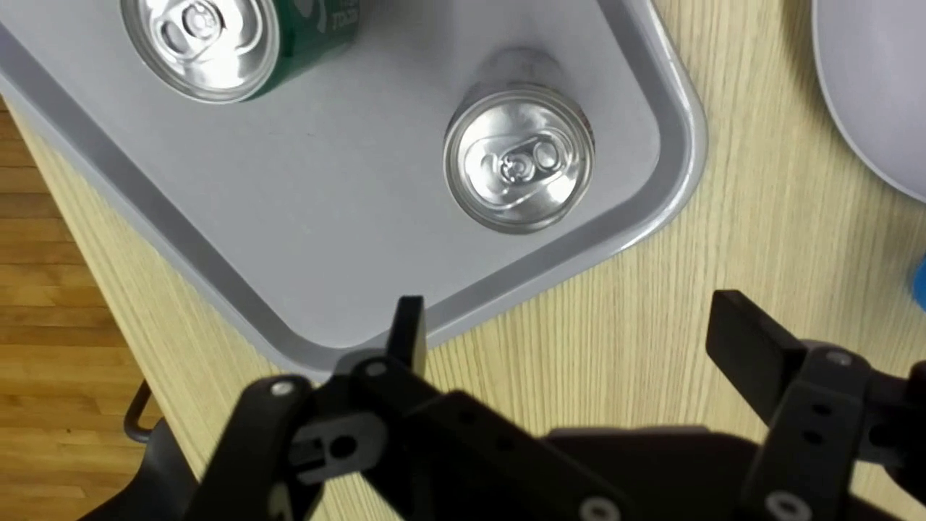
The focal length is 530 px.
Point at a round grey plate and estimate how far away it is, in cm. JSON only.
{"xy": [869, 33], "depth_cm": 25.4}
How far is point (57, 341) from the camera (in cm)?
133.1
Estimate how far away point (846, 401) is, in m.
0.09
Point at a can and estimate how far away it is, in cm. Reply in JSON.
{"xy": [519, 140], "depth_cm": 18.7}
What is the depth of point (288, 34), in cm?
18.0
